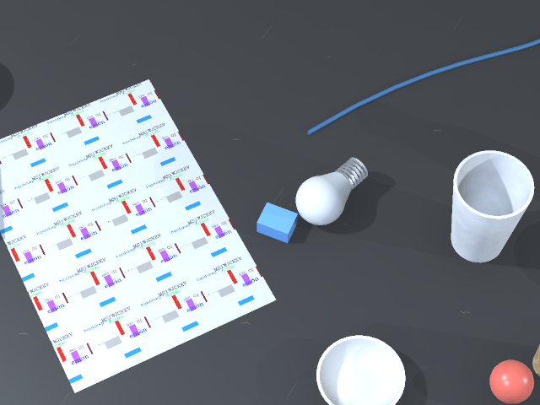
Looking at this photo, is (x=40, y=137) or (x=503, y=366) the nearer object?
(x=503, y=366)

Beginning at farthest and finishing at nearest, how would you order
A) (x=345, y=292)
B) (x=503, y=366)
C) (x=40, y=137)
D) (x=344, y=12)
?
(x=344, y=12) > (x=40, y=137) > (x=345, y=292) > (x=503, y=366)

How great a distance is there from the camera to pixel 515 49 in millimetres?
1347

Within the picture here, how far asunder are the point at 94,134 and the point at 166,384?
11.53 inches

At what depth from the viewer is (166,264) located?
1.214 m

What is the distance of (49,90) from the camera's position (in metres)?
1.322

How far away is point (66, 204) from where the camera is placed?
4.096 feet

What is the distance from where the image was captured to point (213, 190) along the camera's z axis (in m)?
1.258

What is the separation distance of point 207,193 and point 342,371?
0.776 ft

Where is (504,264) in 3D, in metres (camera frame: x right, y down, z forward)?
(0.231, 0.061, 1.215)

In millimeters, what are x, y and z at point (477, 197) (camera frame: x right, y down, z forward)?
(203, -5, 1210)

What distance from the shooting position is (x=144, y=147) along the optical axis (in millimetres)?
1284

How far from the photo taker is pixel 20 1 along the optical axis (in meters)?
1.385

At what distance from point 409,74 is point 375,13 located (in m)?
0.092

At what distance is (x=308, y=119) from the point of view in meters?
1.303

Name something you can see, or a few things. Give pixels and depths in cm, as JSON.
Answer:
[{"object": "ball", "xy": [511, 381], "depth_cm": 111.1}]

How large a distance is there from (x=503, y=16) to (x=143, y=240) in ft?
1.572

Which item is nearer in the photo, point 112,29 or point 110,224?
point 110,224
